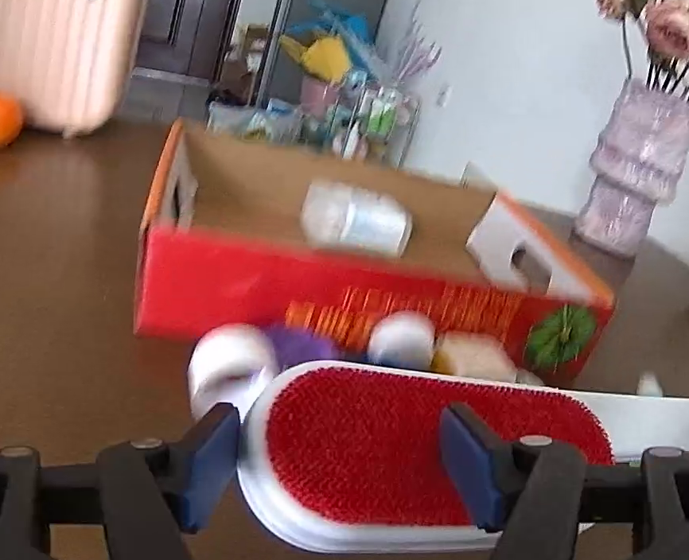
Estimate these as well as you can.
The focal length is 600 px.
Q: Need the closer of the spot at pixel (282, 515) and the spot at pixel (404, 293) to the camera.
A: the spot at pixel (282, 515)
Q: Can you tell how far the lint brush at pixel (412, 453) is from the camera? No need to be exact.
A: 142 millimetres
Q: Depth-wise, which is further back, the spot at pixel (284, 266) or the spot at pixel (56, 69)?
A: the spot at pixel (56, 69)
